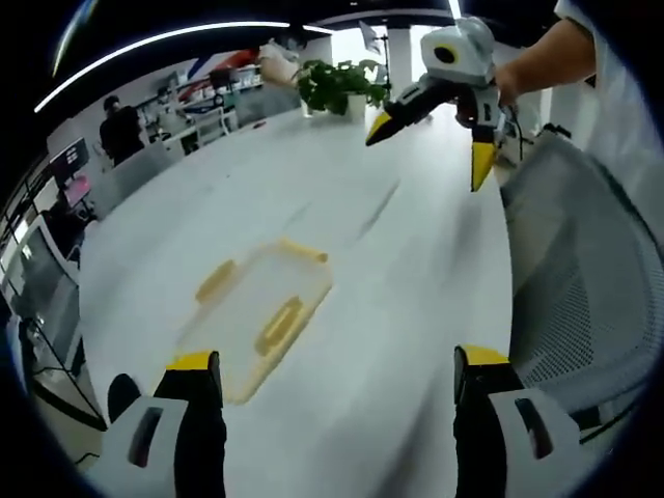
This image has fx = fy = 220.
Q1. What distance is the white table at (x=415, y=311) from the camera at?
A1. Close to 19.8 centimetres.

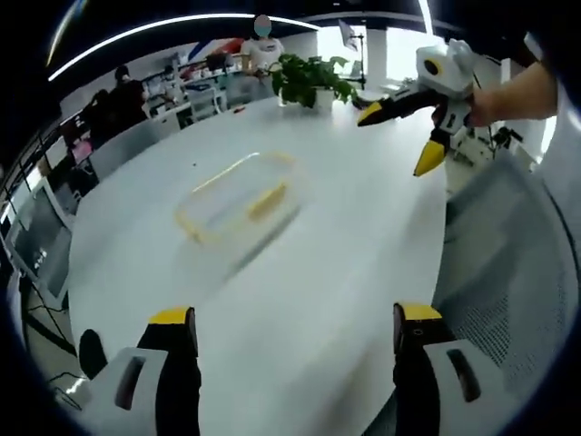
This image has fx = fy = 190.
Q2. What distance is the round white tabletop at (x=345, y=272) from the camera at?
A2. Close to 22.5 centimetres.

